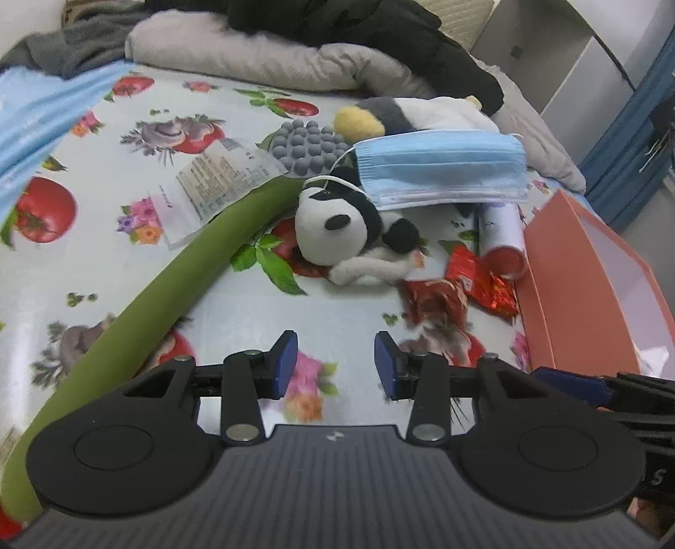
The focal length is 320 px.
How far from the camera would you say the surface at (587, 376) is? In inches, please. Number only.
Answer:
5.4
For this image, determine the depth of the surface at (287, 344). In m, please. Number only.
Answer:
0.122
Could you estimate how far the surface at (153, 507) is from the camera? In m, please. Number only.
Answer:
0.033
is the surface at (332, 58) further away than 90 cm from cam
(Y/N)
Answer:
N
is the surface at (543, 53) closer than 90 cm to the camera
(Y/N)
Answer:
N
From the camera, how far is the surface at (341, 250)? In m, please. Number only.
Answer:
0.241
